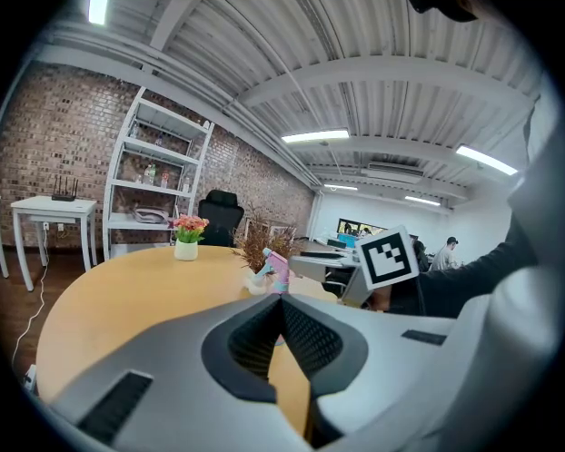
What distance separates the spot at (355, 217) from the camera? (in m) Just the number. 4.858
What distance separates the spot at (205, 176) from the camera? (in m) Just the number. 2.224
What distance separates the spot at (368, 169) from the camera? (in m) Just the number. 3.364
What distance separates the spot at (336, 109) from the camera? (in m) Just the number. 1.966
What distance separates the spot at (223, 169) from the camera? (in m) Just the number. 2.494
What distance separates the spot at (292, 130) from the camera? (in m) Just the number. 2.929
